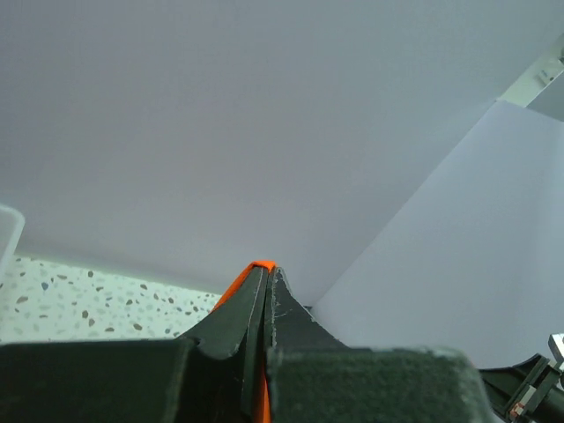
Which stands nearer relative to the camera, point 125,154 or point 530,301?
point 125,154

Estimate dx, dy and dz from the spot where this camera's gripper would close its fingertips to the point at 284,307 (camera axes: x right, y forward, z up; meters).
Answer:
(0.007, -0.053, -0.001)

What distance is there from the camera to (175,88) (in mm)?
656

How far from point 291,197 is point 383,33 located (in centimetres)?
44.2

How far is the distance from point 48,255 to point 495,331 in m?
1.062

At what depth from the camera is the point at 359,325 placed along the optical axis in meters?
1.112

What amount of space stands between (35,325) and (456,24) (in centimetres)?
108.7

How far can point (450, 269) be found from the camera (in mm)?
943

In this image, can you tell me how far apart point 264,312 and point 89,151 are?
0.711 metres

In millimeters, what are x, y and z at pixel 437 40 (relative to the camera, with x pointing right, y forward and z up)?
(346, 785, 402)

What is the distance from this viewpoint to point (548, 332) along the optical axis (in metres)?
0.737

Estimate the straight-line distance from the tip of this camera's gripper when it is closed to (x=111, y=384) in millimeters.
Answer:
118

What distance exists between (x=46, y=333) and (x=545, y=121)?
1231 mm

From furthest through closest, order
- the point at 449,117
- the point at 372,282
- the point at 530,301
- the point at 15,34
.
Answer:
the point at 372,282
the point at 449,117
the point at 530,301
the point at 15,34

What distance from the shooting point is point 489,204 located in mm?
917

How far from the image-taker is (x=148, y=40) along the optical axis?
1.944 ft

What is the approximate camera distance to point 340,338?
3.773 feet

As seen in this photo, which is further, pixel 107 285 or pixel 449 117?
pixel 449 117

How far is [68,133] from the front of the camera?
64.0 cm

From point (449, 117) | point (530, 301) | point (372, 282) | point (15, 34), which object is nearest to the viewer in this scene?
point (15, 34)

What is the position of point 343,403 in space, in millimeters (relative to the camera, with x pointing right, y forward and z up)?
(5, 30, -17)

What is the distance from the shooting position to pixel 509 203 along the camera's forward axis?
87.9 centimetres

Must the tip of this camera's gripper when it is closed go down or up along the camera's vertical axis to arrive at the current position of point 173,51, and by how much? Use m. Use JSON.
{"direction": "up", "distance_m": 0.319}

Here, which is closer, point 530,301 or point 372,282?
point 530,301

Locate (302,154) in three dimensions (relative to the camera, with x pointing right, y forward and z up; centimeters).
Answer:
(3.7, 85.1, 14.8)

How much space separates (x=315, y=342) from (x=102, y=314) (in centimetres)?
81.5

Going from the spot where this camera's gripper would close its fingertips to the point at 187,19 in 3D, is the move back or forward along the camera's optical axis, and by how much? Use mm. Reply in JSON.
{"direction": "forward", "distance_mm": 445}
